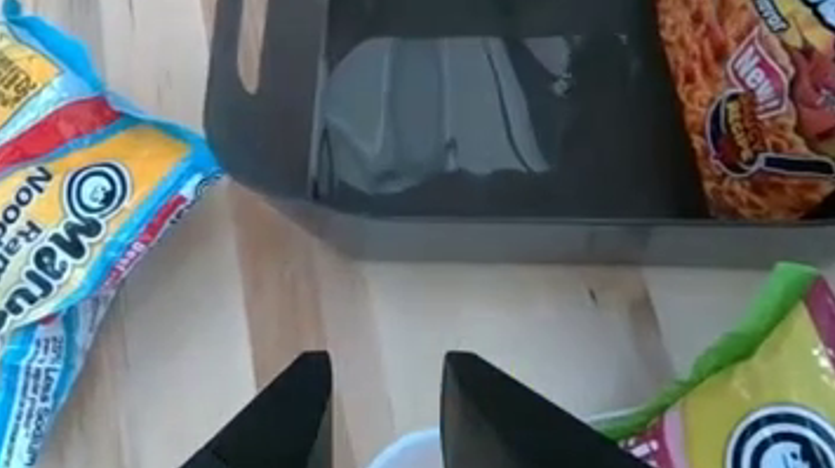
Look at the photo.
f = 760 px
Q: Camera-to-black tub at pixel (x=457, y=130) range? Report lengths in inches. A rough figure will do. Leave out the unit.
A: 11
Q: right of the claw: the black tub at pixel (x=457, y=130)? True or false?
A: true
